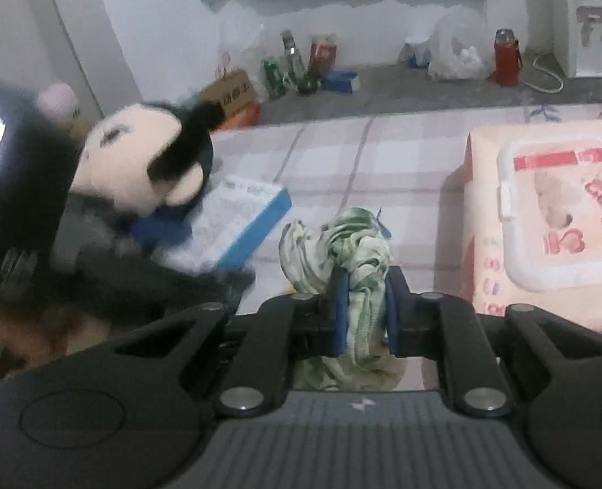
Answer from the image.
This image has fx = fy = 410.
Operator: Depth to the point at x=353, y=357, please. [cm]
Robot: about 12.8 cm
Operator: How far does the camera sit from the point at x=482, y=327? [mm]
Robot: about 80 mm
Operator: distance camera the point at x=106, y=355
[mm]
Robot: about 71 mm
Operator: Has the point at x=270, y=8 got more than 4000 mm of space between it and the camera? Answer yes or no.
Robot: no
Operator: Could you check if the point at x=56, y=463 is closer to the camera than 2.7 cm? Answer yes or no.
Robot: no
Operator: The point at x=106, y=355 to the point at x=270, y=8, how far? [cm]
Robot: about 201.0 cm
